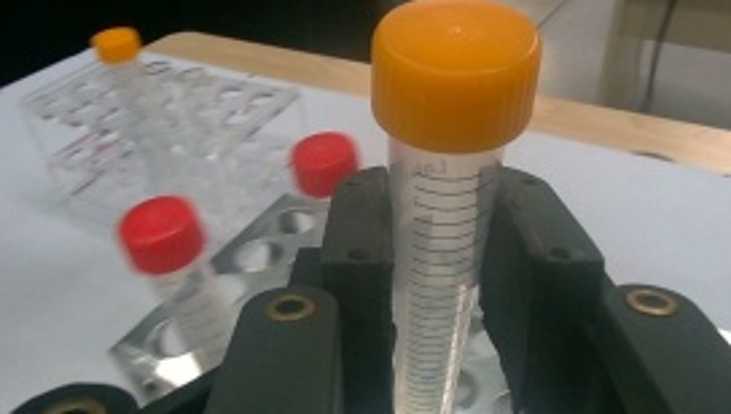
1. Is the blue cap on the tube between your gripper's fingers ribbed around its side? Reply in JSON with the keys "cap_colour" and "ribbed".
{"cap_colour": "orange, not blue", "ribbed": true}
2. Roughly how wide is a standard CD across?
About 12 centimetres
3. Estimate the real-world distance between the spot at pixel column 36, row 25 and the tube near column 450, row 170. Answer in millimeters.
1181
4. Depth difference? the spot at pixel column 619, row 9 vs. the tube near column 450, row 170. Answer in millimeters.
1361
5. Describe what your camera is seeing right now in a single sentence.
A dark gripper holds a clear graduated tube with an orange screw cap over a white-covered table, where other capped tubes stand in a metal rack and a clear plastic rack behind it.
